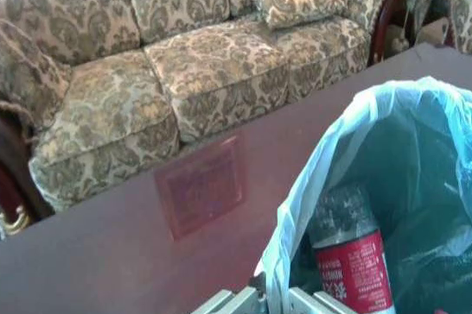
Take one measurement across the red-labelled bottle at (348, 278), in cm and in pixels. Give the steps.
Physical size ≈ 5.8 cm
Edges: (322, 285), (386, 268)
Size in pixels = √((386 - 322)² + (285 - 268)²) = 66 px
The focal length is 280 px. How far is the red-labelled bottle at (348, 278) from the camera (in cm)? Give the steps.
Depth = focal length · physical size / size in pixels = 280 · 5.8 / 66 = 24.6 cm
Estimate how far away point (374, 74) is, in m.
1.04
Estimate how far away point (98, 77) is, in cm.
126.5
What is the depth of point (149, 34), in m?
1.49
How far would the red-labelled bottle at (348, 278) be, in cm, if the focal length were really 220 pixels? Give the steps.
Depth = focal length · physical size / size in pixels = 220 · 5.8 / 66 = 19.3 cm
